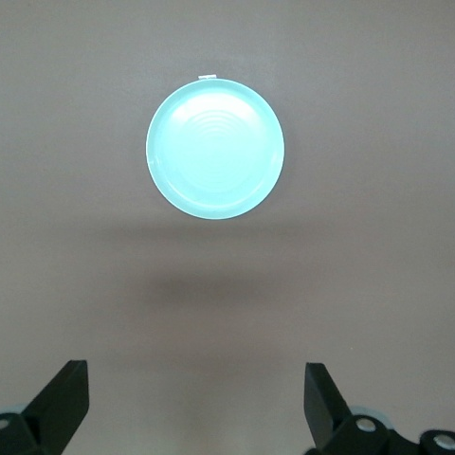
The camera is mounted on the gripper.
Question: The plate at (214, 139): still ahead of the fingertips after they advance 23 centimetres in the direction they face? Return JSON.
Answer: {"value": true}

